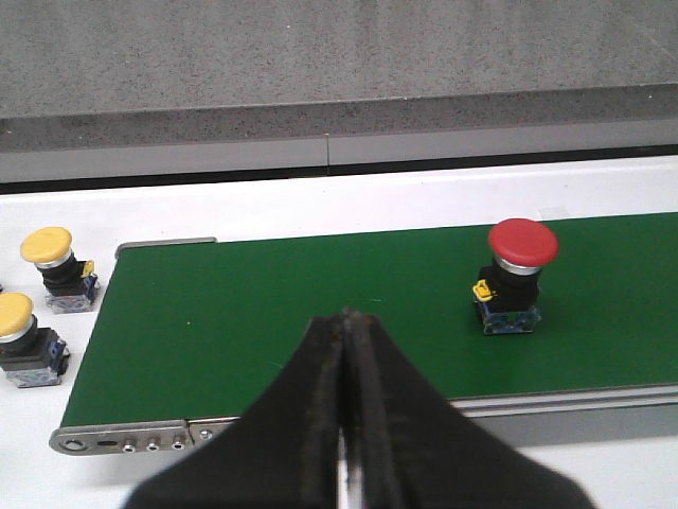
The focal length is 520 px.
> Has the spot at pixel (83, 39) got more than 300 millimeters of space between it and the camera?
yes
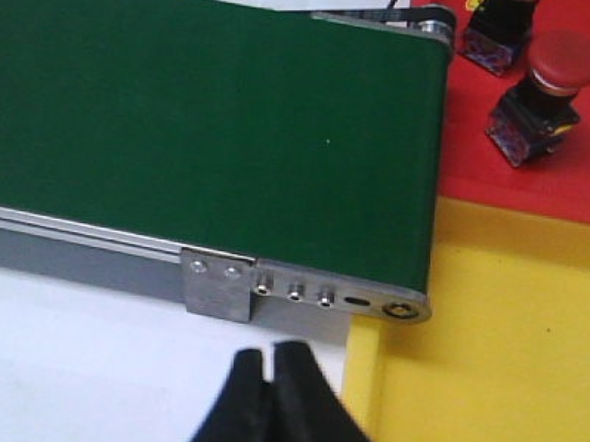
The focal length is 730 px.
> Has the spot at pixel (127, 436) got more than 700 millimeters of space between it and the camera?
no
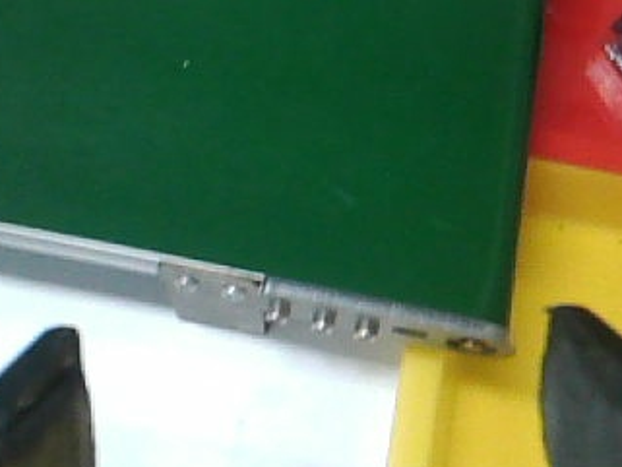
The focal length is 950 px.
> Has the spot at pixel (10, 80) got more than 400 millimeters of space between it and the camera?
no
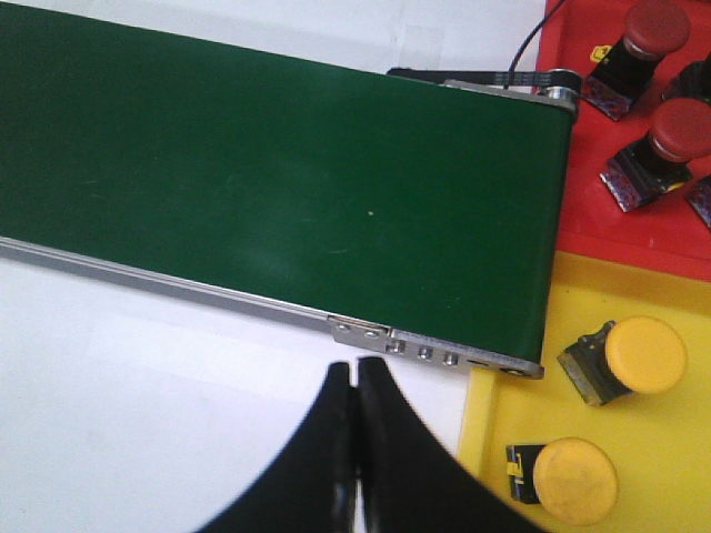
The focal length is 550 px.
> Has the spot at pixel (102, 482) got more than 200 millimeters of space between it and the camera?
yes
